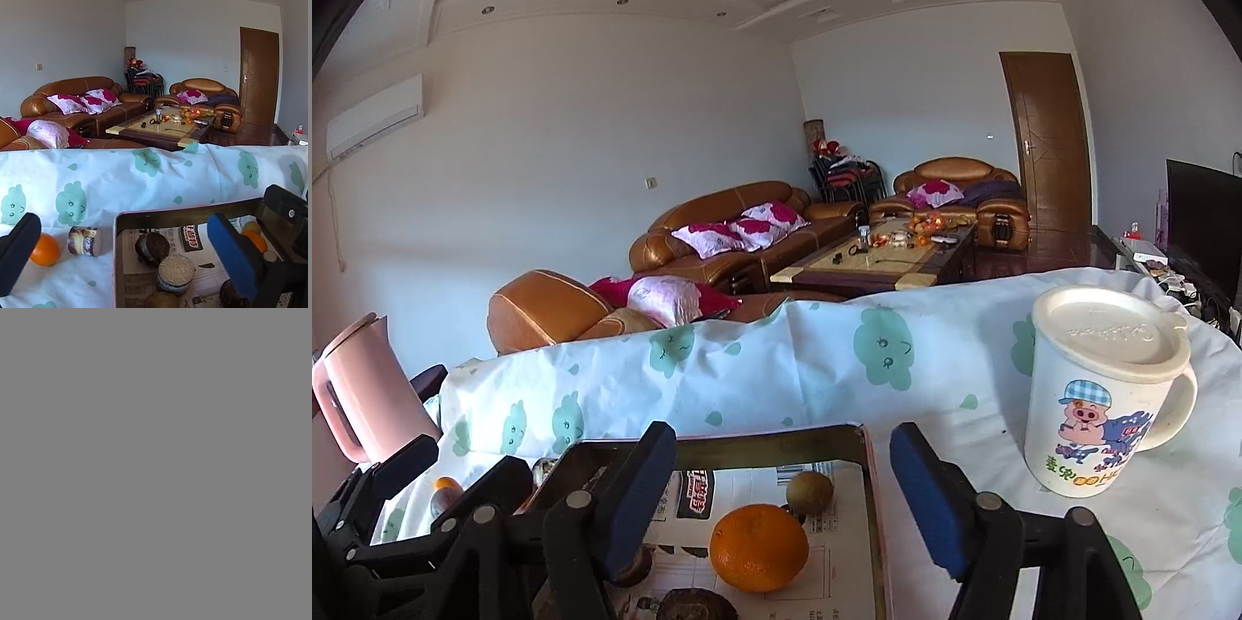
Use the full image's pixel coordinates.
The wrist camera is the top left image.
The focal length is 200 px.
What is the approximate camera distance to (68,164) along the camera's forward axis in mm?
274

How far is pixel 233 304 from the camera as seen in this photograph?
12.9 centimetres

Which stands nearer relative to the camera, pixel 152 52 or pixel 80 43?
pixel 80 43

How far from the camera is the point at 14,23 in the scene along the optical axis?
66.75 inches

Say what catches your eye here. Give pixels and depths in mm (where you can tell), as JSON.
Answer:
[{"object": "olive-brown round fruit", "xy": [161, 305], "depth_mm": 127}, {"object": "metal tray", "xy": [119, 264]}, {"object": "small printed can", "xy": [85, 241], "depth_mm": 182}, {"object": "dark brown fruit", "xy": [151, 248], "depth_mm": 176}]

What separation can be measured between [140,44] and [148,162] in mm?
4657

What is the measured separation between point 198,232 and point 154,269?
0.075 meters

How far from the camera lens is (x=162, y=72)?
167.94 inches

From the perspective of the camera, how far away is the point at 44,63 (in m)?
2.365

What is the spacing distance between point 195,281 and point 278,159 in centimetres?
28.1

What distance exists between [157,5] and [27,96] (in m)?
3.536

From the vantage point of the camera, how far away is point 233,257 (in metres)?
0.078

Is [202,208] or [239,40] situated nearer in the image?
[202,208]

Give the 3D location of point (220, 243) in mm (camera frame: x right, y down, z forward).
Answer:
(36, 46, 93)

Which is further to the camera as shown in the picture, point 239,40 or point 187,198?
point 239,40

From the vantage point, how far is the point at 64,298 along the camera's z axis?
13.8 cm

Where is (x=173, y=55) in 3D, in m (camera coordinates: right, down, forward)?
(0.487, -2.164, 4.047)

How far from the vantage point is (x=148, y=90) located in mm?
3966
